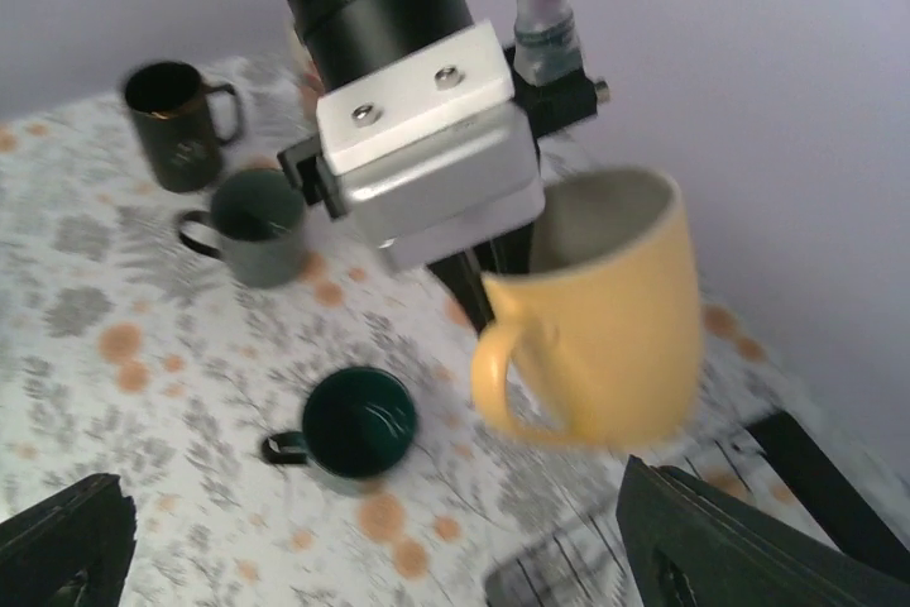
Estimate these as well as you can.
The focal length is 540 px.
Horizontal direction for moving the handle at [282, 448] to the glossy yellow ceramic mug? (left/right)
right
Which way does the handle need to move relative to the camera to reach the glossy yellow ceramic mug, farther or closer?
closer
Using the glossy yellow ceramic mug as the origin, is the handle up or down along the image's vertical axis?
down
